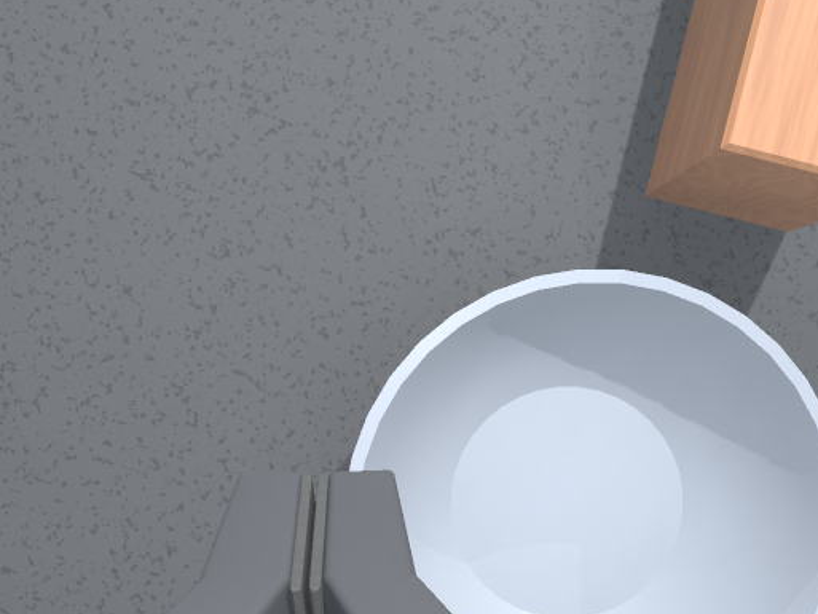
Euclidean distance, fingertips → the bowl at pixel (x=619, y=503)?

12.6 centimetres

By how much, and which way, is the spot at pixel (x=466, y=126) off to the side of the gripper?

3.1 centimetres to the right

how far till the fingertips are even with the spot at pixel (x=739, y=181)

9.7 centimetres

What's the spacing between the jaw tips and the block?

13.2 centimetres

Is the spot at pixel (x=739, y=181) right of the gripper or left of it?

right

